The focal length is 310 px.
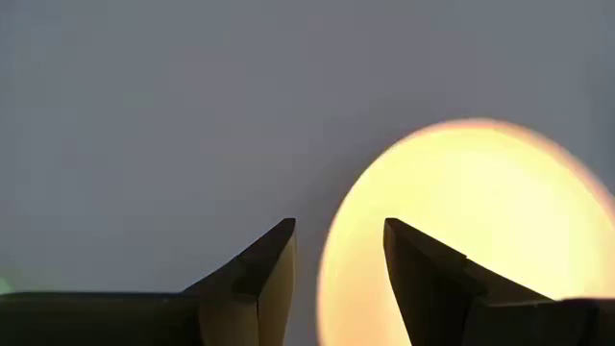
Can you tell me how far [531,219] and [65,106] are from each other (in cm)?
27.8

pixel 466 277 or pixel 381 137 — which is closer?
pixel 466 277

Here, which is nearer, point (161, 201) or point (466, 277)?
point (466, 277)

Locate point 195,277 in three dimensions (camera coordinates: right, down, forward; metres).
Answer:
(-0.058, 0.051, 0.156)

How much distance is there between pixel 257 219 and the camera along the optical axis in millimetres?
168

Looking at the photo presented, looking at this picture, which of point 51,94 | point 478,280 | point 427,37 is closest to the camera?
point 478,280

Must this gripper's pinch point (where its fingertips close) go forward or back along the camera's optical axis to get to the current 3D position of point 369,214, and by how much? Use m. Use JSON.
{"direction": "forward", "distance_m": 0.063}

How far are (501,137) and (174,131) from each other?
0.20 m

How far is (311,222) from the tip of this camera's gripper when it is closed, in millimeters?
64

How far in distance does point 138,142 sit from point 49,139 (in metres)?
0.04

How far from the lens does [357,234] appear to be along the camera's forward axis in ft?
0.56

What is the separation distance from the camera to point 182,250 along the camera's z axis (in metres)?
0.16

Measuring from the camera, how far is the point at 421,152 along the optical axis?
186 mm

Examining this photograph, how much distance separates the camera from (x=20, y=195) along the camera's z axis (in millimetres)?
148

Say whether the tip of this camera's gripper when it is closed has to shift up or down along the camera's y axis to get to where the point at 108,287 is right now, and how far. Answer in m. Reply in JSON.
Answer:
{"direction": "down", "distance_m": 0.035}

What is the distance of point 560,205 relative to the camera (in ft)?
0.65

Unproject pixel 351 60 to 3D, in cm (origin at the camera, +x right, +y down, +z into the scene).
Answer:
(2.6, -7.3, 19.7)

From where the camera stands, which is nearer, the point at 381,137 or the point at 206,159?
the point at 206,159

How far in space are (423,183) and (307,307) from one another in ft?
0.32

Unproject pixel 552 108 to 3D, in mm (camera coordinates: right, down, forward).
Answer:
(174, -49, 221)

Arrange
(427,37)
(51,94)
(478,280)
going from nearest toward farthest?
(478,280)
(51,94)
(427,37)

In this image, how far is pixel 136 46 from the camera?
17.2cm

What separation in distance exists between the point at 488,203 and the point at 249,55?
0.17 metres

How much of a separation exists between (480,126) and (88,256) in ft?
0.77

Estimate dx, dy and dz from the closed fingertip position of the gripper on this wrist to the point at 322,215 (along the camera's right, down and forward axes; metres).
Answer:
(-0.003, 0.003, 0.065)

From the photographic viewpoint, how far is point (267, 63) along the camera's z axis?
0.607 feet

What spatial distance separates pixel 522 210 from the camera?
0.20 metres
